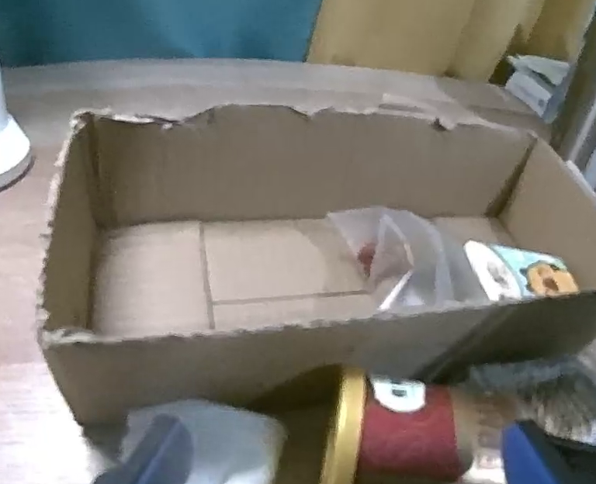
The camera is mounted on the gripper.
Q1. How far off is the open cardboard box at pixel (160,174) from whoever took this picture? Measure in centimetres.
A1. The open cardboard box at pixel (160,174) lies at roughly 22.2 cm from the camera.

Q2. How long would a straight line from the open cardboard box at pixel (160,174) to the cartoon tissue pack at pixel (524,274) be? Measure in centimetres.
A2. A string stretched from the open cardboard box at pixel (160,174) to the cartoon tissue pack at pixel (524,274) would measure 18.6 cm.

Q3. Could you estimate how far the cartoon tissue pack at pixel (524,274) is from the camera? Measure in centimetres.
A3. The estimated depth of the cartoon tissue pack at pixel (524,274) from the camera is 21.9 cm.

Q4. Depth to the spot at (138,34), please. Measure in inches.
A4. The camera sees the spot at (138,34) at a depth of 16.1 in.

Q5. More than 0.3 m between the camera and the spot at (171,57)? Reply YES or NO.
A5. YES

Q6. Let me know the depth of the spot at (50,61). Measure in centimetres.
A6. The spot at (50,61) has a depth from the camera of 40.1 cm.

